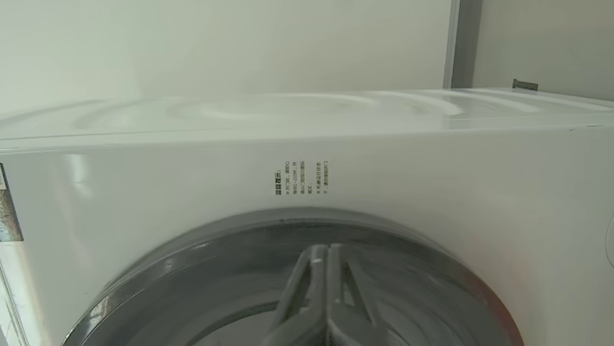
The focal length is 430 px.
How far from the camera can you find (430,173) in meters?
0.398

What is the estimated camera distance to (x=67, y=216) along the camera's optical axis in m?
0.390

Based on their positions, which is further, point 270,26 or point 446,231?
point 270,26

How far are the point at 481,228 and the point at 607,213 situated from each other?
0.451ft

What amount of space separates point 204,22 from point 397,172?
2.151 feet

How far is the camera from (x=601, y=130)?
0.399m

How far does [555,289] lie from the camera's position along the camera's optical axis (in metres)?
0.428

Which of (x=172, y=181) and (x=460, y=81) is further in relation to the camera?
(x=460, y=81)

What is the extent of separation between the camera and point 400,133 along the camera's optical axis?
390mm

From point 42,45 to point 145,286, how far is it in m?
0.724

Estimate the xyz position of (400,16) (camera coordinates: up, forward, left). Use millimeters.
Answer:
(318, 929, -194)

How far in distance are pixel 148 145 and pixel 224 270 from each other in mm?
124

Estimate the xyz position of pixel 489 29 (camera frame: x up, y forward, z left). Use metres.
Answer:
(0.309, 0.954, -0.396)

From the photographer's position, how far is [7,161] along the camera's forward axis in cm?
38.1

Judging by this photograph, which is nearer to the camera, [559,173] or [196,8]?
[559,173]

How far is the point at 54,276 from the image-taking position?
40.0 centimetres

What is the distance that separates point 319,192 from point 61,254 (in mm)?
240

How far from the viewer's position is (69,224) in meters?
0.391

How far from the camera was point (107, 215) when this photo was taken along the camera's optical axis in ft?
1.284

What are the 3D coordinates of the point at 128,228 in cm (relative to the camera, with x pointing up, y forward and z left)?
(-5.0, 39.4, 15.9)

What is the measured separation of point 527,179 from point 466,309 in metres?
0.140
